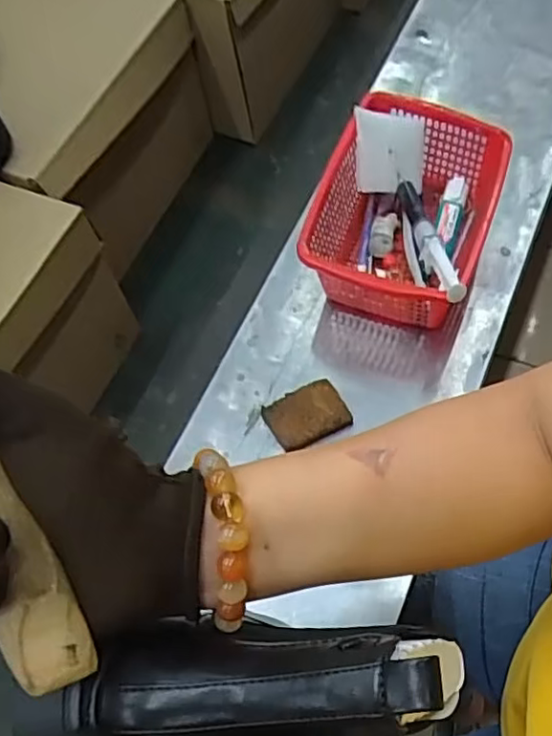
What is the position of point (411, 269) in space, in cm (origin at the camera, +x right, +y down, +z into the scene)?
(14.0, -8.4, 63.6)

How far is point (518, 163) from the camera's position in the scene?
0.72m

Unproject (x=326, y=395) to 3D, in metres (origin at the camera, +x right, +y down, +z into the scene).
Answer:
(0.050, 0.032, 0.559)

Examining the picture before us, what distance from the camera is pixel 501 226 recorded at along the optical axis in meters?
0.67

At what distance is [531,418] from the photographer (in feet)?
0.93

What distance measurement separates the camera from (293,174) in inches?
30.81

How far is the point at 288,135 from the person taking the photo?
809 millimetres

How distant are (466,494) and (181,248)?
50.4 centimetres

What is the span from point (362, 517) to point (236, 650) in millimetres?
76

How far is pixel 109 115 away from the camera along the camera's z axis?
2.389ft

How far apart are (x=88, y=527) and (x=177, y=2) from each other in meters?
0.62

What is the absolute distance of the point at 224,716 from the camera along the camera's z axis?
20.5 centimetres

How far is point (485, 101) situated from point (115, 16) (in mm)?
388

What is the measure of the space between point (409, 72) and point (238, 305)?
35.1 cm

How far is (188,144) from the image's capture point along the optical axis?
2.618 ft

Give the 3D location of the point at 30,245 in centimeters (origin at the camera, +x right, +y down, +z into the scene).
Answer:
(-16.4, -6.8, 54.8)

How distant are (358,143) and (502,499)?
0.47 meters

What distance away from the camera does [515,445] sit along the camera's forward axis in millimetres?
276
